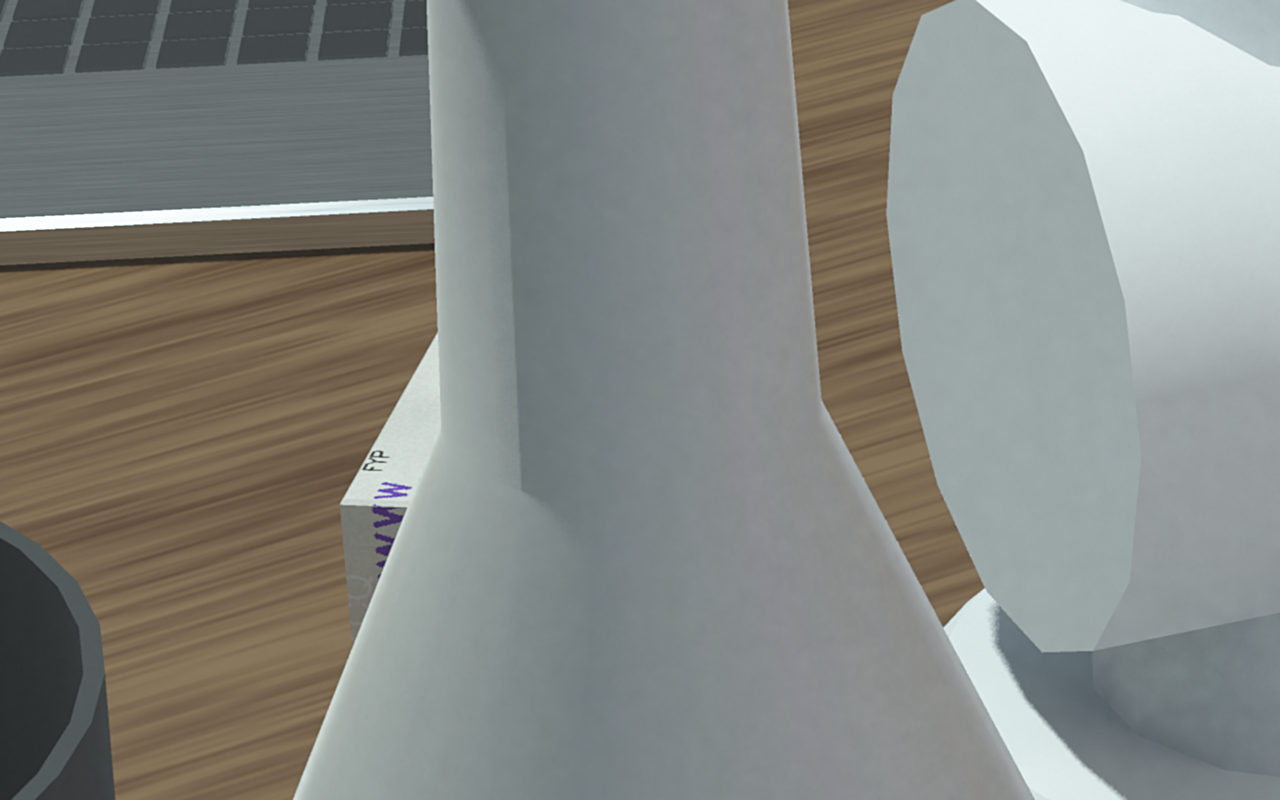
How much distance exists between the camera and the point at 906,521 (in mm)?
922

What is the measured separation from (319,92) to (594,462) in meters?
0.731

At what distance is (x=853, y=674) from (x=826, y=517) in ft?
0.043

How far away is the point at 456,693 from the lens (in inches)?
15.63

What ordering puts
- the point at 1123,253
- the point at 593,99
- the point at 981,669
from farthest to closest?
1. the point at 981,669
2. the point at 1123,253
3. the point at 593,99

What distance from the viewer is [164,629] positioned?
897 millimetres

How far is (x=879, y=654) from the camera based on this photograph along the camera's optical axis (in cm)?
40.1

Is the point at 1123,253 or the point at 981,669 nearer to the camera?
the point at 1123,253

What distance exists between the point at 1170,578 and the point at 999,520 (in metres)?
0.052

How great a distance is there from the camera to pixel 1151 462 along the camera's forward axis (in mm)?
698

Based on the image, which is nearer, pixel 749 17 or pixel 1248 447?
pixel 749 17

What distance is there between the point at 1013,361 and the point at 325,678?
18.5 centimetres

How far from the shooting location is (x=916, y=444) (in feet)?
3.125

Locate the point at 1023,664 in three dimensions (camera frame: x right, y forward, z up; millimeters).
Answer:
(63, 791, -43)

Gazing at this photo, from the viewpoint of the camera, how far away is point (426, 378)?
2.962 ft

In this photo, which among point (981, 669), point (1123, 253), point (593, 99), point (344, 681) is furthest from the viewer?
point (981, 669)

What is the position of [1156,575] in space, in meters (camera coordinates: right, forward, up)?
(0.076, 0.712, -0.026)

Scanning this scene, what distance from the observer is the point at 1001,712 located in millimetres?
777

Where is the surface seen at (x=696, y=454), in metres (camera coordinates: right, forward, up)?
(0.005, 0.391, -0.004)

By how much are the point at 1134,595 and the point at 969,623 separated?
9.2 centimetres

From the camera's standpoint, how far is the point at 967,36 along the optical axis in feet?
2.414

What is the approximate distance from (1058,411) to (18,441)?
31.3 cm

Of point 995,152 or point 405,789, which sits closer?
point 405,789
